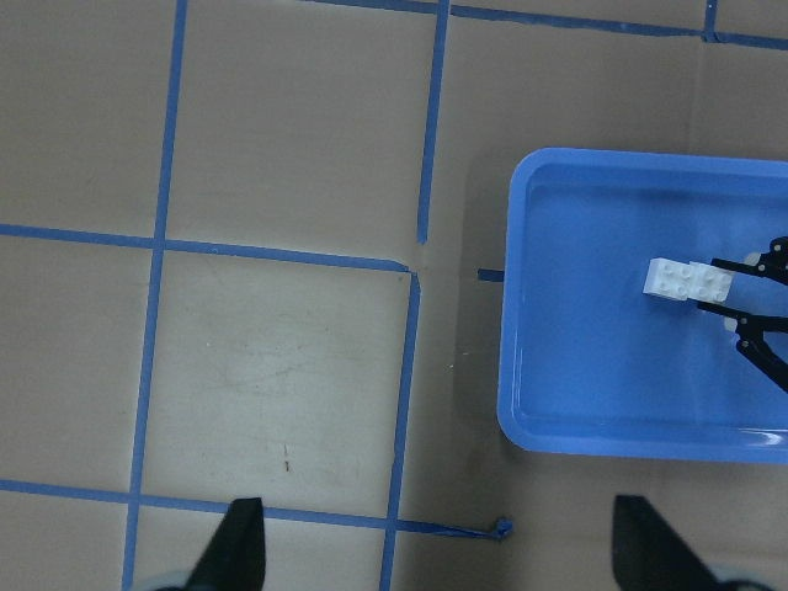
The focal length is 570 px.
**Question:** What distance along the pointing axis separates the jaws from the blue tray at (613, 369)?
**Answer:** Around 36.1 cm.

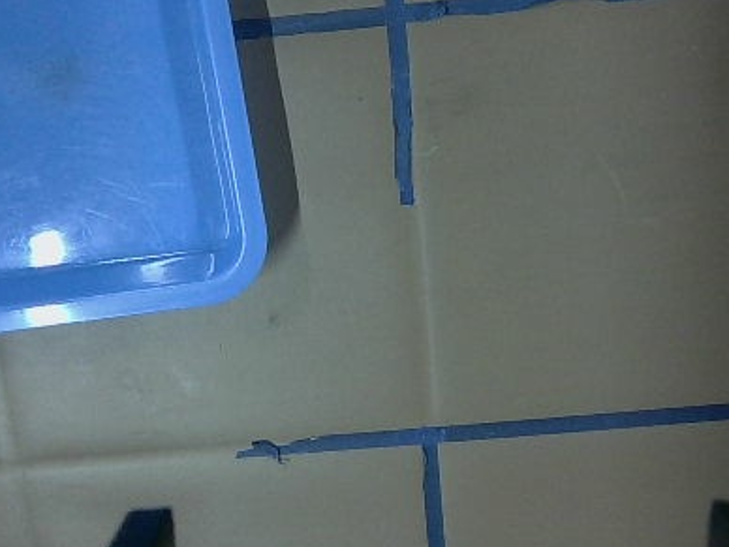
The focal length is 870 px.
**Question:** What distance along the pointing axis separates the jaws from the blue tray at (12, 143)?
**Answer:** Around 31.8 cm.

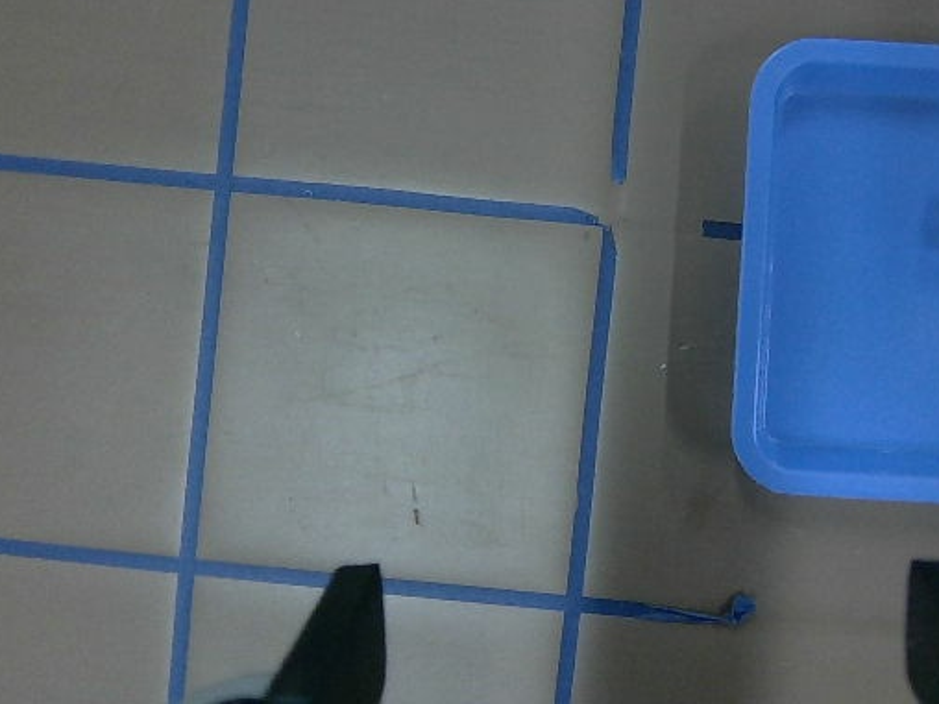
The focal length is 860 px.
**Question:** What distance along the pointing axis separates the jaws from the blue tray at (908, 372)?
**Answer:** Around 36.2 cm.

